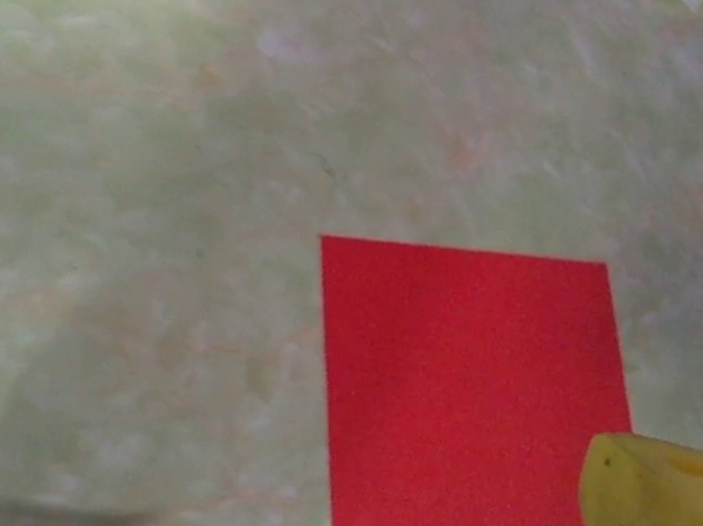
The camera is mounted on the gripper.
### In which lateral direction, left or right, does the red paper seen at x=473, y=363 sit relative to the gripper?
Right, that's it.

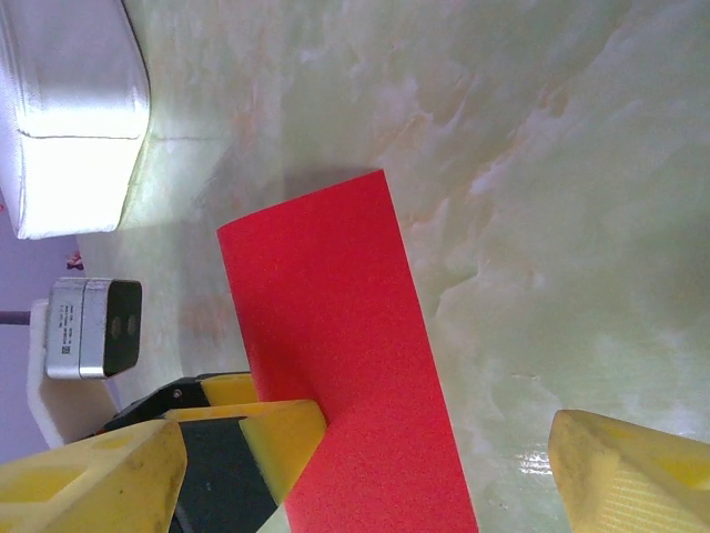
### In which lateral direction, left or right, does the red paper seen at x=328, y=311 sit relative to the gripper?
Left, that's it.

